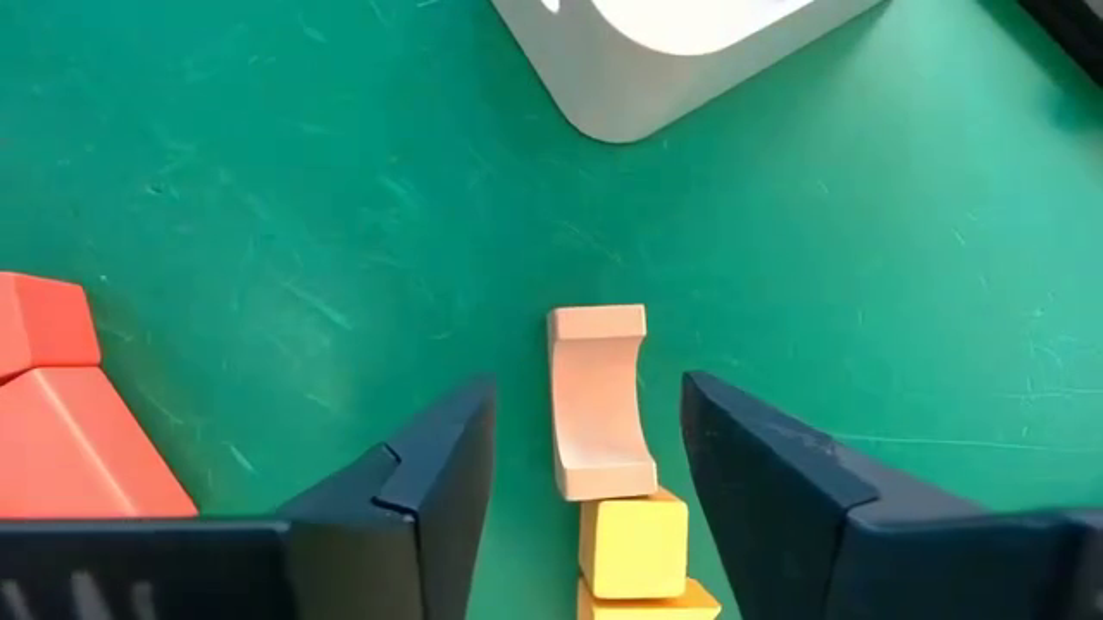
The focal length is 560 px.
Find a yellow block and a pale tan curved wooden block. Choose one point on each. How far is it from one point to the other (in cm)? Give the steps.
Yellow block: pixel (633, 534), depth ≈ 17.4 cm
Pale tan curved wooden block: pixel (595, 334), depth ≈ 18.5 cm
Gap across the image ≈ 6.3 cm
Depth gap = 18.5 - 17.4 = 1.1 cm
Distance = sqrt(gap across the image^2 + depth gap^2) = sqrt(6.3^2 + 1.1^2) = 6.4 cm
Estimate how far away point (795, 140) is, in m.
0.231
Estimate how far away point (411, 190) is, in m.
0.213
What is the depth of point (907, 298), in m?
0.227
